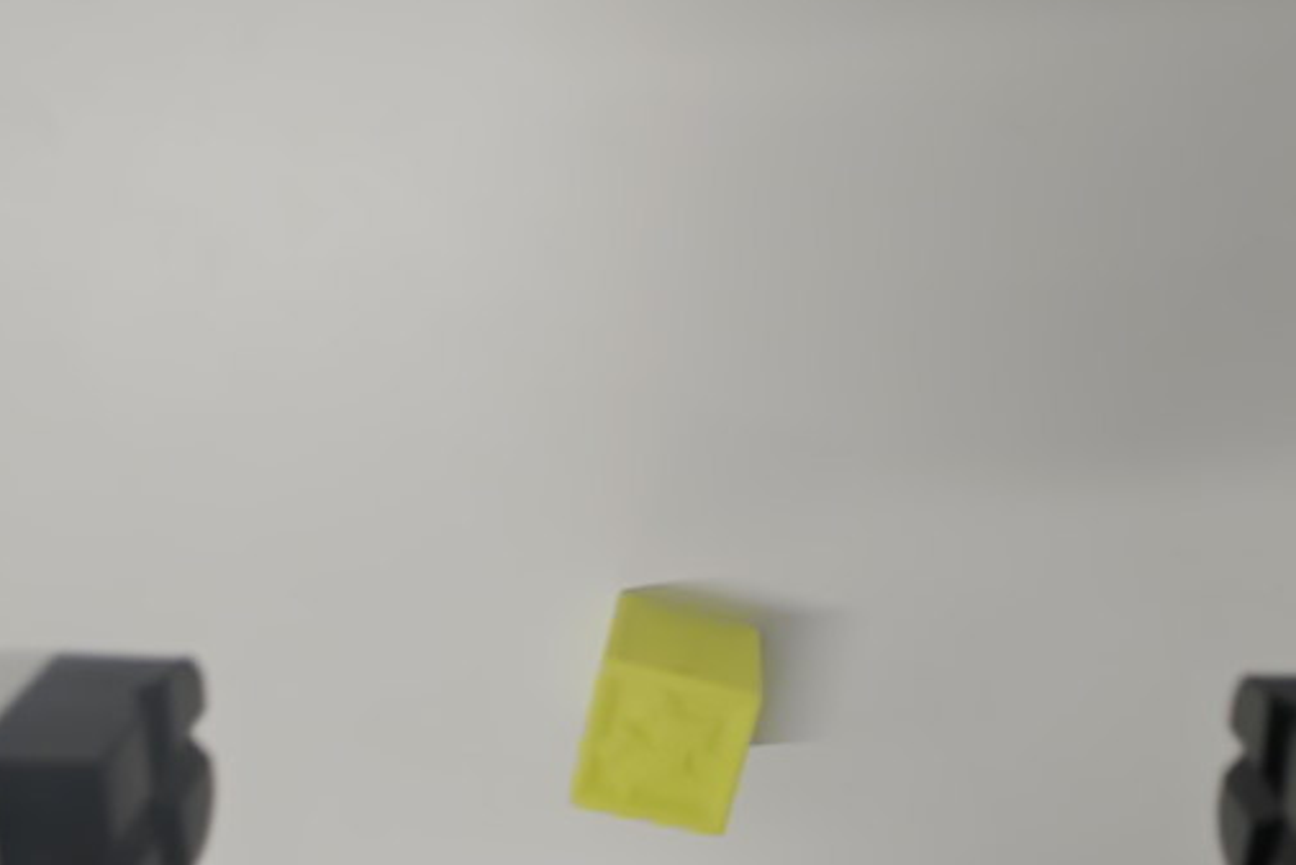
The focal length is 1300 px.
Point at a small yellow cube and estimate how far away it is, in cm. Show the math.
Location: (668, 714)
Endpoints: (653, 822), (705, 595)
Apparent size = √((705 − 653)² + (822 − 595)²) = 233 px
Physical size ≈ 8.1 cm
Distance from the camera = focal length × physical size ÷ apparent size = 1300 × 8.1 ÷ 233 = 45.2 cm
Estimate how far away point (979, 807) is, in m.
0.499
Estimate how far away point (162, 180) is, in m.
0.441
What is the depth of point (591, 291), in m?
0.450
